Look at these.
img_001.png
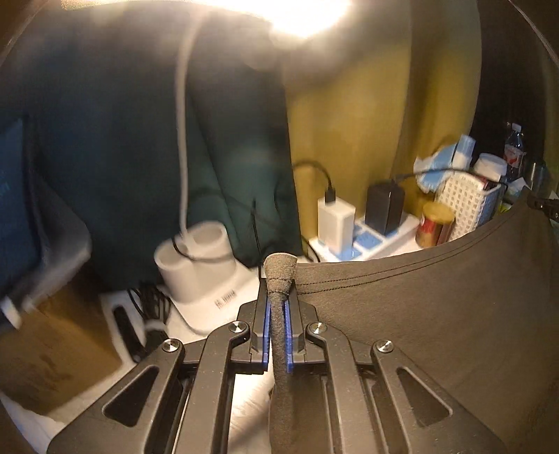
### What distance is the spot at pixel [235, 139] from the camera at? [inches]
7.5 inches

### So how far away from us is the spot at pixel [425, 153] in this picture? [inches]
10.8 inches

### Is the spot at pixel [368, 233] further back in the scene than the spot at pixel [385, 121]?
yes

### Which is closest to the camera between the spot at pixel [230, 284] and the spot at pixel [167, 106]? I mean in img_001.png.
the spot at pixel [167, 106]

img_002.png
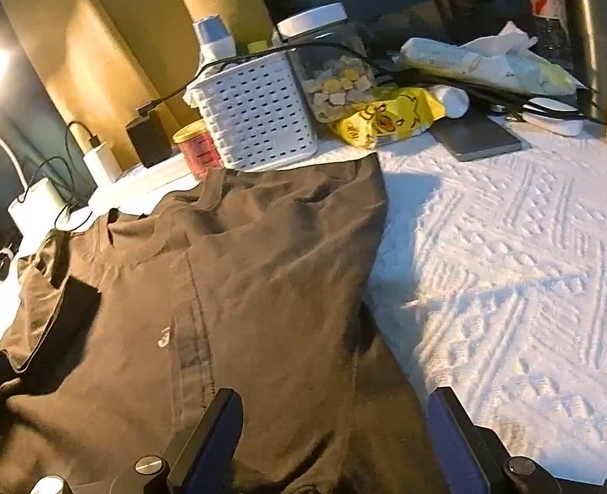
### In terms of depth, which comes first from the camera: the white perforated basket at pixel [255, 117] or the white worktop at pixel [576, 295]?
the white worktop

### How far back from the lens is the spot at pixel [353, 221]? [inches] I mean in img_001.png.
9.5 inches

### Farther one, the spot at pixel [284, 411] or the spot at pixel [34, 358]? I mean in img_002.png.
the spot at pixel [34, 358]

